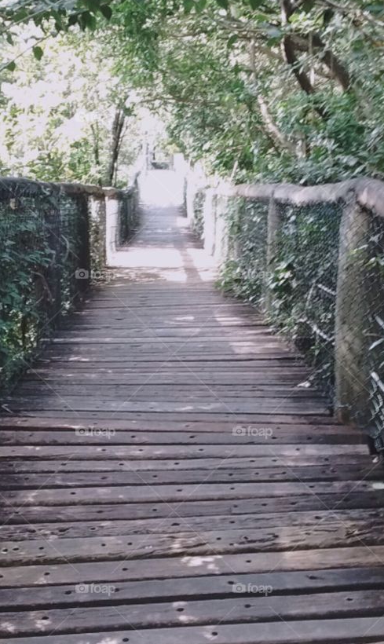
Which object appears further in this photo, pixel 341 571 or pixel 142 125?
pixel 142 125

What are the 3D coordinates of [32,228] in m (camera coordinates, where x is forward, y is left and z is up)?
(5.19, 1.02, 0.59)

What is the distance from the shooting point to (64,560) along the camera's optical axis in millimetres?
2726

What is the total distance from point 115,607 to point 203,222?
1420 centimetres

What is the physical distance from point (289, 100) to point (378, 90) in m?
1.99

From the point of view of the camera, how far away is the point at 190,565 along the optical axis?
2.70 meters

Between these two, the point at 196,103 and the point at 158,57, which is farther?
the point at 196,103

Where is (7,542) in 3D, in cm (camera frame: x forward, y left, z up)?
(284, 67, -80)

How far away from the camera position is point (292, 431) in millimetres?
3786

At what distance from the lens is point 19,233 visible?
484 cm

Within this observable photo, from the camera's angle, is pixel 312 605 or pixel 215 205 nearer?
pixel 312 605

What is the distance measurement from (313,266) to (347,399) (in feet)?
4.35

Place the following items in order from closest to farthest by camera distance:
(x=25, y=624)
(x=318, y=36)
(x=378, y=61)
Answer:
1. (x=25, y=624)
2. (x=378, y=61)
3. (x=318, y=36)

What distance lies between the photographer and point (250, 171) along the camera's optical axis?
10.5 meters

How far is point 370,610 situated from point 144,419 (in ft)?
5.78

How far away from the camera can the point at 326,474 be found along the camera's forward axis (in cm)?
334

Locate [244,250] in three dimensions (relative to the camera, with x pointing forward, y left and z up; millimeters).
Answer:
(8354, -536, 730)

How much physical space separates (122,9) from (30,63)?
5520 millimetres

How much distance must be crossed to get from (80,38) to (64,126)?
1.78 metres

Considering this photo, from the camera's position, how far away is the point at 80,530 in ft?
9.57

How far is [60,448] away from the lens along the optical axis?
3605 millimetres

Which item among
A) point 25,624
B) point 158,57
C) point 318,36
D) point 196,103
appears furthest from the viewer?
point 196,103

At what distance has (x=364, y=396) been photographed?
3.75 metres
